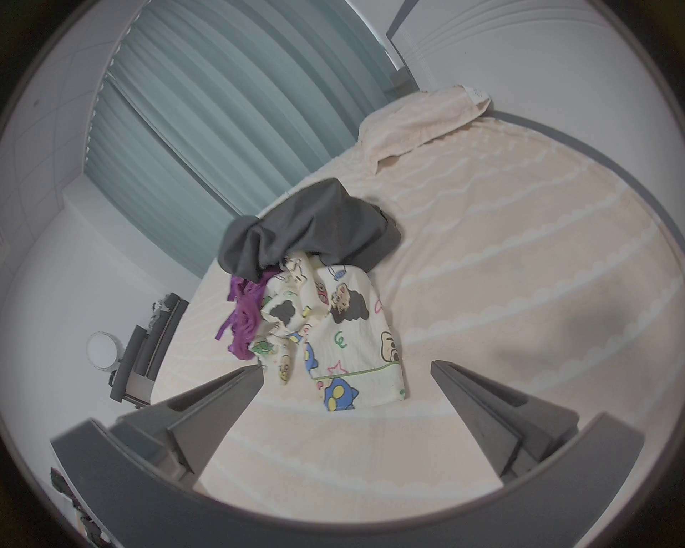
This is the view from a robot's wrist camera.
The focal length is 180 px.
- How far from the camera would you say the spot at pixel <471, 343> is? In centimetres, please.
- 15.1 centimetres.
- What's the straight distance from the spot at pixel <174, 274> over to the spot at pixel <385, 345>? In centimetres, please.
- 316.2 centimetres.
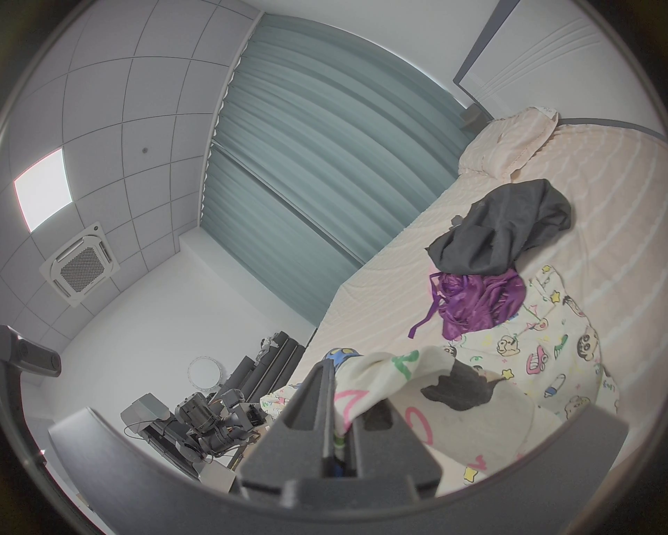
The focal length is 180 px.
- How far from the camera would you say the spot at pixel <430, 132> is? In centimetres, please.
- 115.6 centimetres.
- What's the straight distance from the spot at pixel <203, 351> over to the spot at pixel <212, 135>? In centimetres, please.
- 303.1 centimetres.
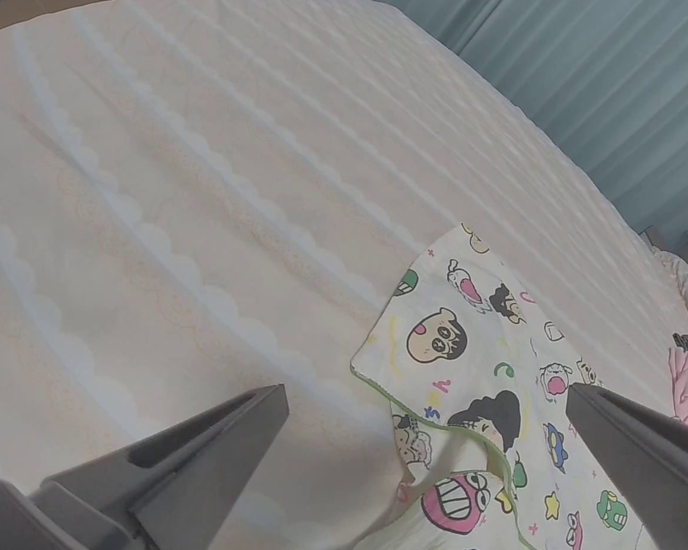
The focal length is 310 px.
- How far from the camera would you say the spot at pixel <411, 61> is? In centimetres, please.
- 56.1 centimetres.
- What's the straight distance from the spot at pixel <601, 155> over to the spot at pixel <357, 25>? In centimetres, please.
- 118.9 centimetres.
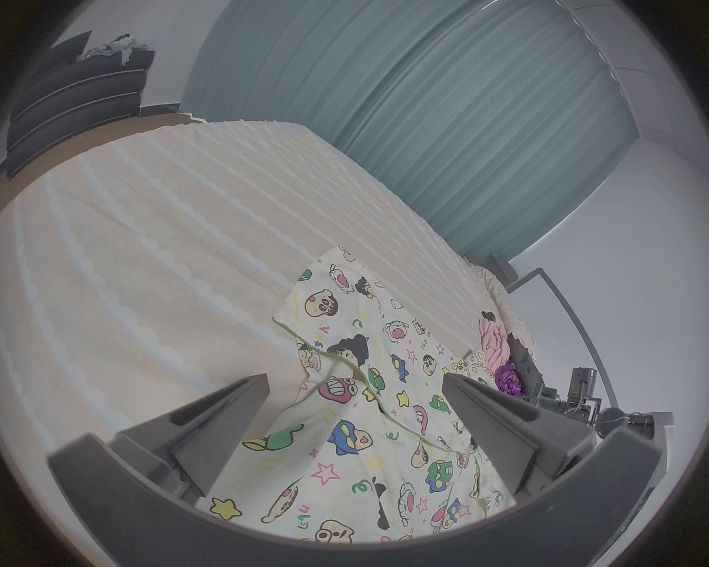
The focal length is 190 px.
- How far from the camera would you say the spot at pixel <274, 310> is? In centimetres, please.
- 21.8 centimetres.
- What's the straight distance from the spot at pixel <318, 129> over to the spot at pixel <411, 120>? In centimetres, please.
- 62.2 centimetres.
